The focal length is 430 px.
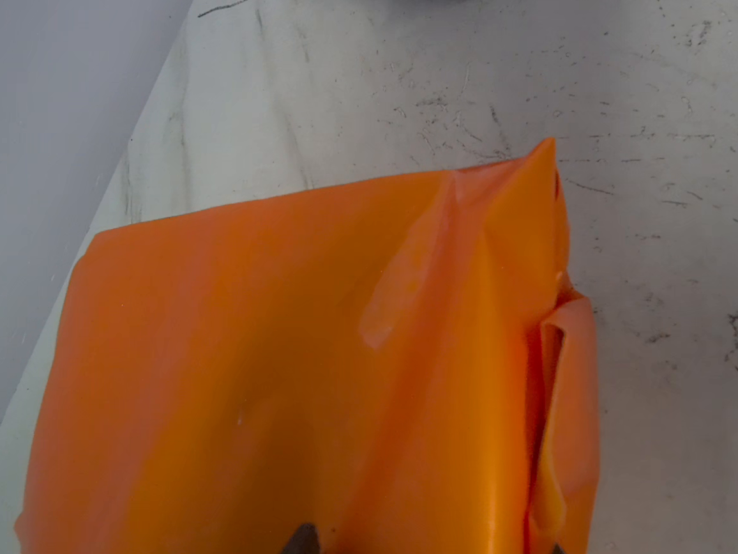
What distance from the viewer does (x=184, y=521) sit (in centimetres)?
10.9

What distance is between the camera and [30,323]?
14.53 inches

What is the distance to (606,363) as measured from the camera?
0.148m

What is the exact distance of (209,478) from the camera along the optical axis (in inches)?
4.40

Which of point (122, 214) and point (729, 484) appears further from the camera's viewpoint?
point (122, 214)

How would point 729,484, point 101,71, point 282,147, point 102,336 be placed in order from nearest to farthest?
point 729,484
point 102,336
point 282,147
point 101,71

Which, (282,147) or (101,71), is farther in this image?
(101,71)

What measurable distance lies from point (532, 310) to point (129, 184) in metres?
0.379

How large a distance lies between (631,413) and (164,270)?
171 mm

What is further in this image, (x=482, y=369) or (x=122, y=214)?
(x=122, y=214)

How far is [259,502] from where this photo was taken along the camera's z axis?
104 millimetres

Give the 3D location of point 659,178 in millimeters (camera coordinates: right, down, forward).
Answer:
(120, -38, 165)

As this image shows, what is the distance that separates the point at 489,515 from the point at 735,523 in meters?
0.107

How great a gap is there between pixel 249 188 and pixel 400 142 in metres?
0.111

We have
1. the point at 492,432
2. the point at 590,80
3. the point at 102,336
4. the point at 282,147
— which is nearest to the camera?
the point at 492,432

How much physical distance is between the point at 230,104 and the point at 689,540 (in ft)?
1.225

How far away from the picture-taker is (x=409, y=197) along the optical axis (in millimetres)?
121

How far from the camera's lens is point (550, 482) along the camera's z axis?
0.218ft

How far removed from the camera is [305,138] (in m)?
0.295

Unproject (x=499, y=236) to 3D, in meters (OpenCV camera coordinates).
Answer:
(0.029, -0.008, 0.093)

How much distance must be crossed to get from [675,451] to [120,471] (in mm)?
171

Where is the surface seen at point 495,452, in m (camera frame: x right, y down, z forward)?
(0.022, 0.029, 0.070)

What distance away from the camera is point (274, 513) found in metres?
0.102
